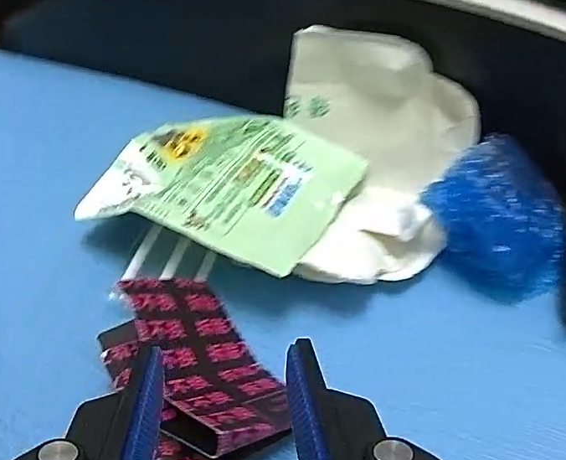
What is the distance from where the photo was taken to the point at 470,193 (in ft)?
0.677

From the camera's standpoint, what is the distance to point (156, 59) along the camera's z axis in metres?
0.333

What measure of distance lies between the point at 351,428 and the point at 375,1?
0.688ft

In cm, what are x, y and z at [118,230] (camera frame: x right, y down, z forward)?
(-8.2, 0.0, 25.0)

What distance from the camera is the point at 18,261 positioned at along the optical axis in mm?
233

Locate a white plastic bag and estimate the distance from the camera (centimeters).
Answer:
(374,121), 25.4 centimeters

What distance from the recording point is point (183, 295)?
0.194 m

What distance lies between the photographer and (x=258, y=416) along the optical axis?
0.158 meters

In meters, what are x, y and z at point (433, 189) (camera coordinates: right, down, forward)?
(0.065, -0.017, 0.215)

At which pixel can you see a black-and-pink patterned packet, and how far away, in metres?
[198,355], 0.177 metres

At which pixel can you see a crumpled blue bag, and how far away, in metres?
(496,221), 0.200 metres

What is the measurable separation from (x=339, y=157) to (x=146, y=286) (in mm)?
117

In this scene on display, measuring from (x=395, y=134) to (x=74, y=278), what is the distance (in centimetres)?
17.1

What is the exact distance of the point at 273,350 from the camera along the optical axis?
0.201m

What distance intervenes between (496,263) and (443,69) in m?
0.097

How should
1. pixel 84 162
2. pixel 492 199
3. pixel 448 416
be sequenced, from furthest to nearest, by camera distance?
1. pixel 84 162
2. pixel 492 199
3. pixel 448 416

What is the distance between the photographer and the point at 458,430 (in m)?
0.174

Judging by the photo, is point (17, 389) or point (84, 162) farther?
point (84, 162)

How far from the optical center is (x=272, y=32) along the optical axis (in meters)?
0.274

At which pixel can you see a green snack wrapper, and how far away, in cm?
[232,188], 22.0 cm

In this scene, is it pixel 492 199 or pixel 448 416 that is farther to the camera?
pixel 492 199
